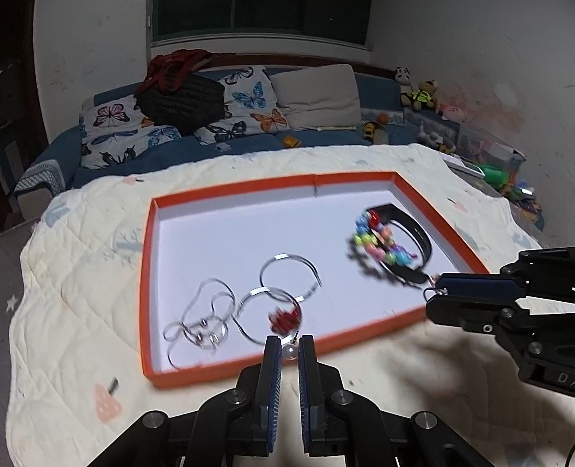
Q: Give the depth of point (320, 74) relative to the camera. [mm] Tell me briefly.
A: Point (320, 74) sits 1542 mm from the camera.
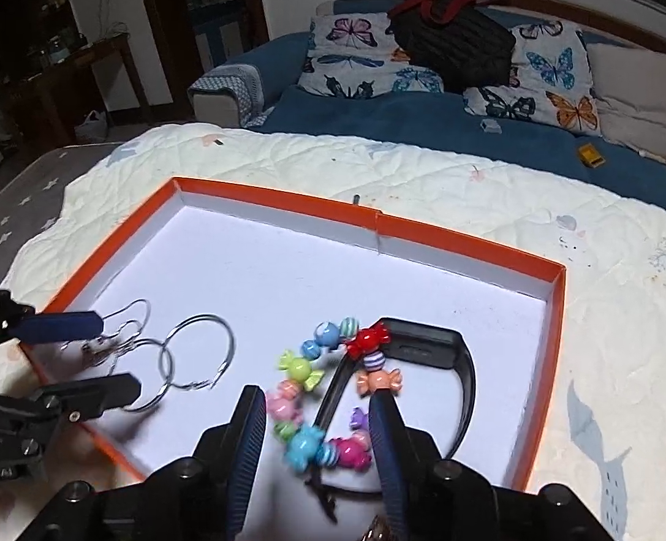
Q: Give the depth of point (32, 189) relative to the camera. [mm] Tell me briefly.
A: Point (32, 189) sits 446 mm from the camera.
